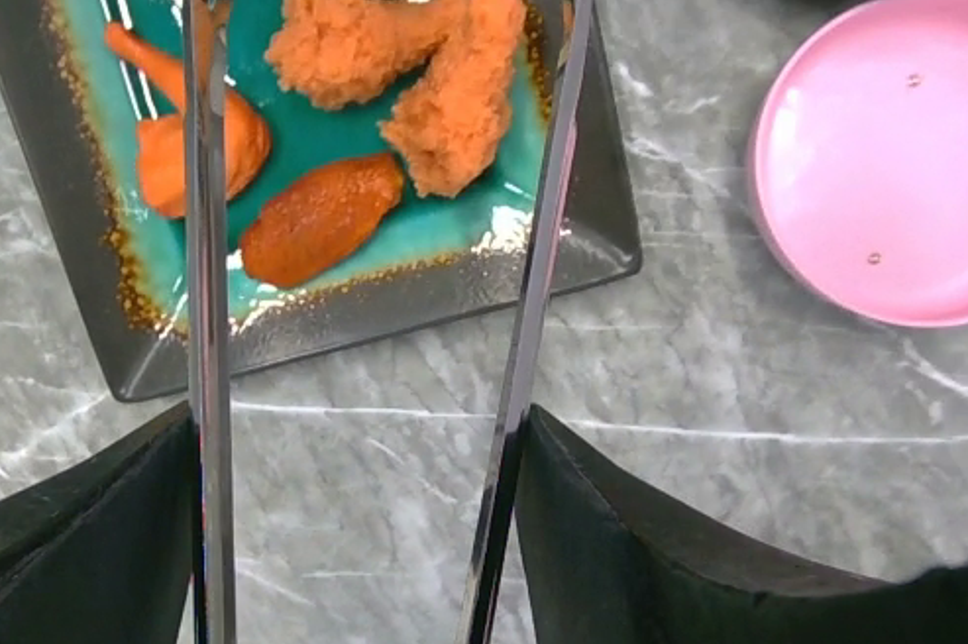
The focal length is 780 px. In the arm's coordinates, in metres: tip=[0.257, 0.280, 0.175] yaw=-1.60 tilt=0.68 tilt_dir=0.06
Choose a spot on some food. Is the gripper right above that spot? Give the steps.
Food: pixel (324, 216)
Going straight down, the gripper lands at: (402, 294)
Gap right in the image ≈ -0.027 m
Gap up in the image ≈ 0.029 m
Image right, in the arm's axes = (cos(yaw), sin(yaw)) = (cos(-1.60), sin(-1.60)) = (-0.029, -1.000)
Image up, in the arm's axes = (-sin(yaw), cos(yaw)) = (1.000, -0.029)
Move = gap right × image right + gap up × image up = -0.027 × (-0.029, -1.000) + 0.029 × (1.000, -0.029) = (0.030, 0.026) m
Goal = tip + move = (0.257, 0.280) + (0.030, 0.026) = (0.287, 0.306) m
Distance to move = √(0.030² + 0.026²) = 0.040 m
Lined up (within 0.02 m)? 0.040 ≥ 0.02, so no
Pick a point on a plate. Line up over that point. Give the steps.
Plate: pixel (874, 144)
Going straight down, the gripper lands at: (402, 294)
Gap right in the image ≈ 0.170 m
Gap up in the image ≈ 0.055 m
Image right, in the arm's axes = (cos(yaw), sin(yaw)) = (cos(-1.60), sin(-1.60)) = (-0.029, -1.000)
Image up, in the arm's axes = (-sin(yaw), cos(yaw)) = (1.000, -0.029)
Move = gap right × image right + gap up × image up = 0.170 × (-0.029, -1.000) + 0.055 × (1.000, -0.029) = (0.050, -0.172) m
Goal = tip + move = (0.257, 0.280) + (0.050, -0.172) = (0.307, 0.108) m
Distance to move = √(0.050² + (-0.172)²) = 0.179 m
Lined up before the move (within 0.02 m)? 0.179 ≥ 0.02, so no
